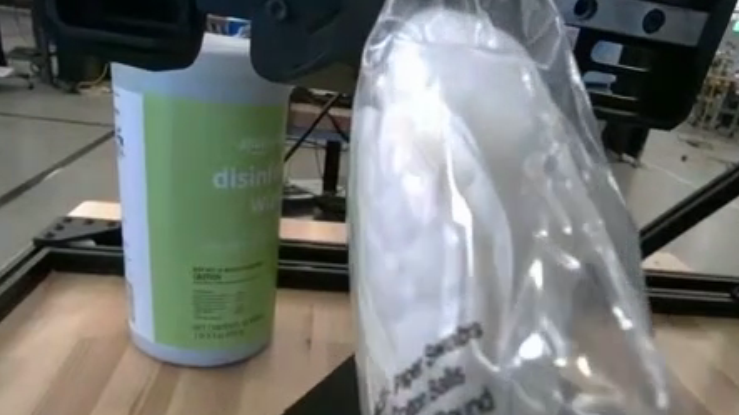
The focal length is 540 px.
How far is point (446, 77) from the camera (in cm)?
7.8
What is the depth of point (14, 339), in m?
0.390
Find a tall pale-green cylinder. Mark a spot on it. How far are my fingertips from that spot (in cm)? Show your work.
Where the fingertips would meet: at (438, 383), depth: about 11.0 cm
Tall pale-green cylinder: at (202, 114), depth: about 31.4 cm
Forward = object depth - fingertip depth = 31.4 - 11.0 = 20.4 cm
Right of the fingertips: about -11.8 cm
Down from the fingertips: about -12.1 cm
Distance = sqrt(forward^2 + right^2 + down^2) = sqrt(20.4^2 + (-11.8)^2 + (-12.1)^2) = 26.5 cm
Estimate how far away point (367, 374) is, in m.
0.076
